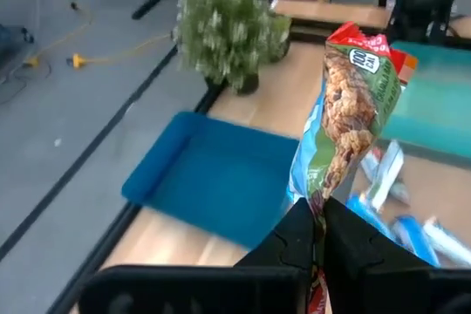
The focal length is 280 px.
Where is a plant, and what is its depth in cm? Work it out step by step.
Pixel: (229, 36)
Edge pixels: (177, 44), (283, 44)
Size in the image = 283 - 177 = 106 px
Physical size ≈ 18.7 cm
Depth = focal length × physical size / size in the image = 280 × 18.7 / 106 = 49.4 cm
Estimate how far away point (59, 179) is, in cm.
167.8
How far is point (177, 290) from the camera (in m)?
0.035
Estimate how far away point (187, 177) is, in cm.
51.7
